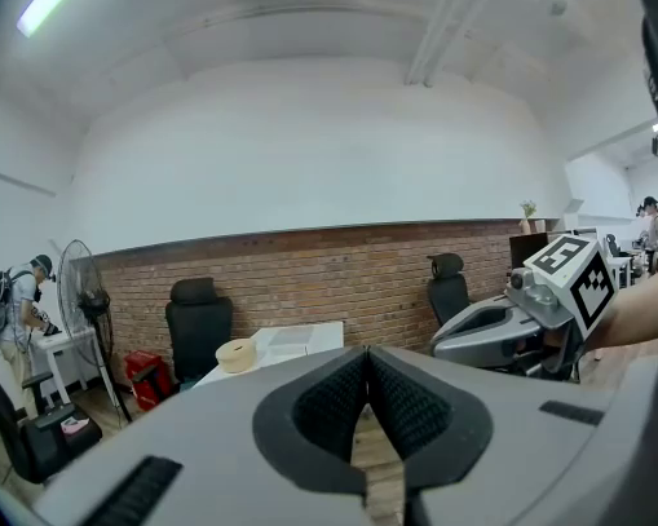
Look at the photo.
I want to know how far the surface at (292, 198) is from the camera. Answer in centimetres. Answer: Maybe 128.7 cm.
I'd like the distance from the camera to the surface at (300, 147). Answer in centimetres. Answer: The surface at (300, 147) sits about 128.6 cm away.
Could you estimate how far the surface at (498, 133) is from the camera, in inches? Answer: I'd say 49.9 in.
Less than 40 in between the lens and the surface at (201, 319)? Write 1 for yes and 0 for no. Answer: 0
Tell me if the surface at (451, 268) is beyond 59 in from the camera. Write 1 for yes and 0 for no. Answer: 0
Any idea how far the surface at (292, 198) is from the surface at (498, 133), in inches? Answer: The distance is about 83.4 in.
